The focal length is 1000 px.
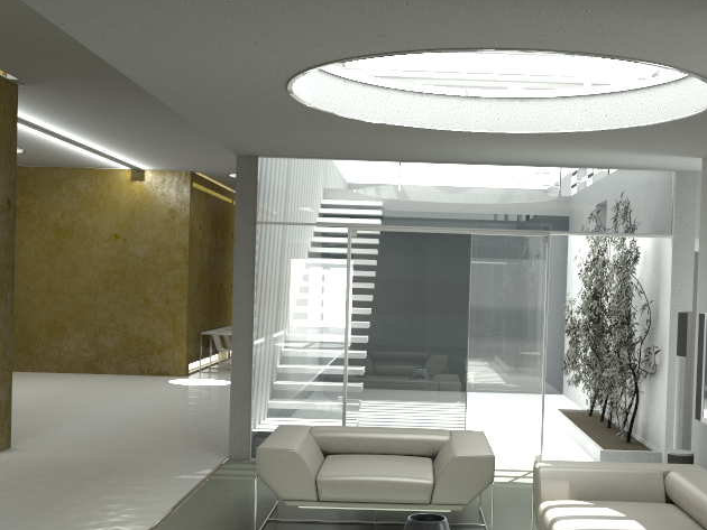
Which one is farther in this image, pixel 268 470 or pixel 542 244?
pixel 542 244

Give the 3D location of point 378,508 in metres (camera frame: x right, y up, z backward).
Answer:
(0.16, -1.50, -6.08)

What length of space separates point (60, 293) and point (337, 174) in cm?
879

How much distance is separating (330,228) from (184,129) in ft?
11.5

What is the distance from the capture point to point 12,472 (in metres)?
8.14

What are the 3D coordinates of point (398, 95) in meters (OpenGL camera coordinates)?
(0.31, 1.15, -6.84)

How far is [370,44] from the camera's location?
4.60 meters

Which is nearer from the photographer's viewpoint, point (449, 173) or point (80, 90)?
point (449, 173)

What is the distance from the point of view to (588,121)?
6.72m

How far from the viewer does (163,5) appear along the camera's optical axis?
4.12 metres

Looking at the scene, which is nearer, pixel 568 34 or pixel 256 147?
pixel 568 34

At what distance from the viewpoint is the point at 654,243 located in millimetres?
9368

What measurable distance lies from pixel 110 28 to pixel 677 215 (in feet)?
18.9

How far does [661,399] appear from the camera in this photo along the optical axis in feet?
29.1

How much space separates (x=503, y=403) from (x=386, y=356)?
112cm

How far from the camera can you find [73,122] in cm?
1153

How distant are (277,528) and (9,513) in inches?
71.4

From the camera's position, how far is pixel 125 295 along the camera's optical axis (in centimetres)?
1625

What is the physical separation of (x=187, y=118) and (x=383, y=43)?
2.73m

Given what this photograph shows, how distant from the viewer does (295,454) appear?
6114 millimetres

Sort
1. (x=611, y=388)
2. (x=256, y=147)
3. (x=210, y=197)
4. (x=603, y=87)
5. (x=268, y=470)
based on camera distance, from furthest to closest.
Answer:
(x=210, y=197), (x=611, y=388), (x=256, y=147), (x=603, y=87), (x=268, y=470)

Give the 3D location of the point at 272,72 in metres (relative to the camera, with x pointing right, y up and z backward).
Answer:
(-0.42, 1.01, -5.33)

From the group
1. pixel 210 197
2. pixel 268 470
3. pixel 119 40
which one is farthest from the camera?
pixel 210 197
